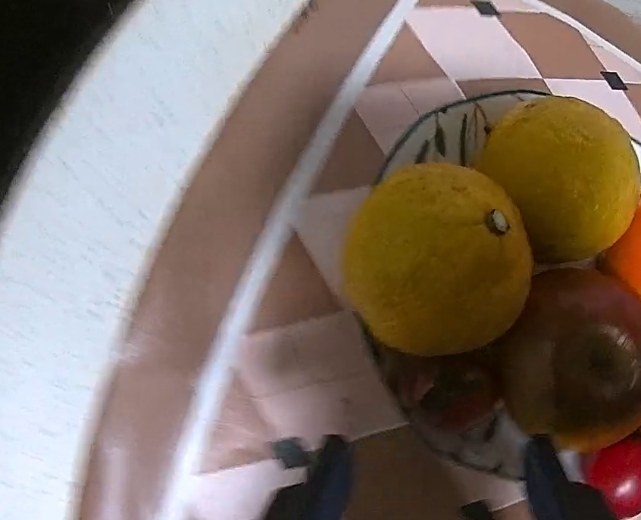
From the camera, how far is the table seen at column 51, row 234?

about 7.2 in

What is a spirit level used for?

Checking if surfaces are level

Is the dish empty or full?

The dish is full of fruit.

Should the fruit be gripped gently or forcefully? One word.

Gently

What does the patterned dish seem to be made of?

Glazed ceramic

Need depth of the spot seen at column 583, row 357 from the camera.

about 4.4 in

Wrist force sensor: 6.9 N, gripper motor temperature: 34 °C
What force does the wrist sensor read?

The wrist sensor reads 6.9 N.

